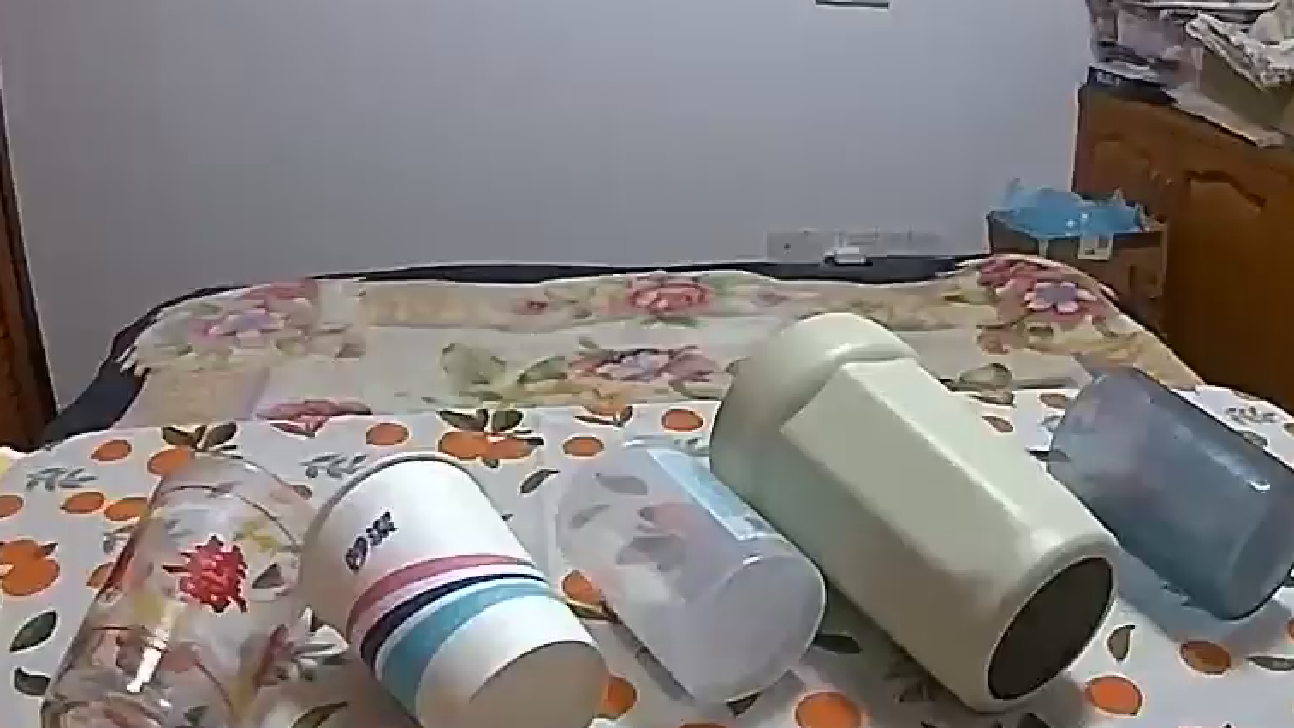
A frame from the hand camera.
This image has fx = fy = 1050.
**Question:** If the translucent plastic cup @ (685, 566) is dragged toward the white striped paper cup @ (459, 615), which side of the translucent plastic cup @ (685, 566) leads, left or right?
(1) left
(2) right
**Answer:** (1)

**Question:** Which direction word would mislead someone about where the white striped paper cup @ (459, 615) is relative to the translucent plastic cup @ (685, 566), left or right?
(1) right
(2) left
**Answer:** (1)

**Question:** Which side border of the image, right or left, has less space between it and the blue tumbler?
(1) right
(2) left
**Answer:** (1)

**Question:** Which way should the blue tumbler be pushed to move it toward the middle of the photo, left or right?
(1) left
(2) right
**Answer:** (1)

**Question:** If you read the image row by row starting at the bottom edge, which of the blue tumbler or the white striped paper cup @ (459, 615) comes up first?
(1) the white striped paper cup
(2) the blue tumbler
**Answer:** (1)

